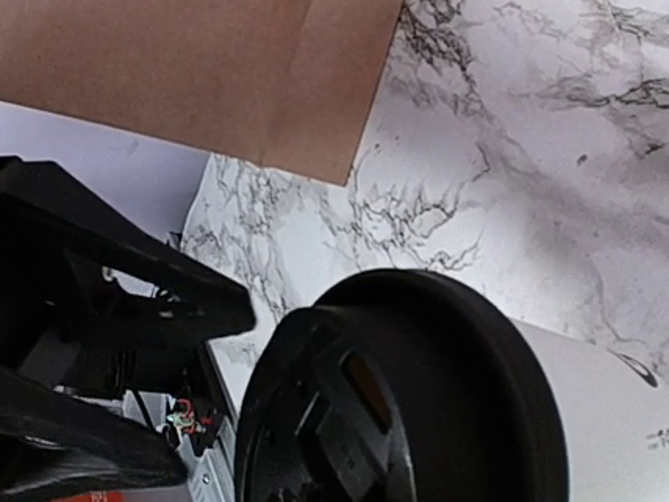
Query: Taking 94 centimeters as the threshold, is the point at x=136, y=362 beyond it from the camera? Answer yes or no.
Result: No.
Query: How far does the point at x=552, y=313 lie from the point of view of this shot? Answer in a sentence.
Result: From the look of it, the point at x=552, y=313 is 19.7 centimeters from the camera.
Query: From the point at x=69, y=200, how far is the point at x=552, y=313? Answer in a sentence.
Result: The point at x=69, y=200 and the point at x=552, y=313 are 17.3 centimeters apart.
